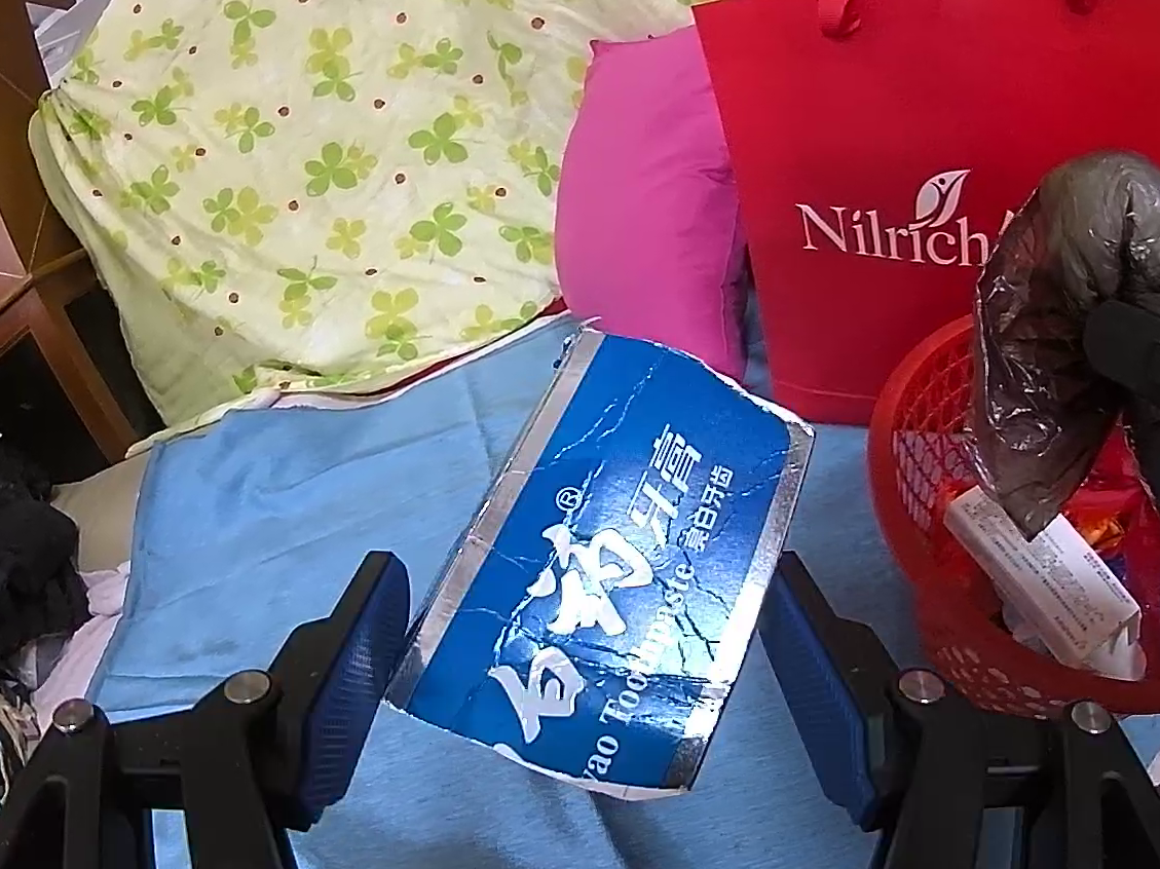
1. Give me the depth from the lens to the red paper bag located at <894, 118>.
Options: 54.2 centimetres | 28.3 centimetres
28.3 centimetres
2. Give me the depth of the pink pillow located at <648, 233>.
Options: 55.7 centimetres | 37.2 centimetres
55.7 centimetres
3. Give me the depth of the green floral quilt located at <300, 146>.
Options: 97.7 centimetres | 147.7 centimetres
97.7 centimetres
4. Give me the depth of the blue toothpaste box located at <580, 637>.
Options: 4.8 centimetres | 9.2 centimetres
9.2 centimetres
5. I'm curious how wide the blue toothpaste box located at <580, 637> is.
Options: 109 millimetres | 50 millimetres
50 millimetres
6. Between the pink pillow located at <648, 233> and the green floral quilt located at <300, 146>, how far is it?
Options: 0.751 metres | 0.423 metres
0.751 metres
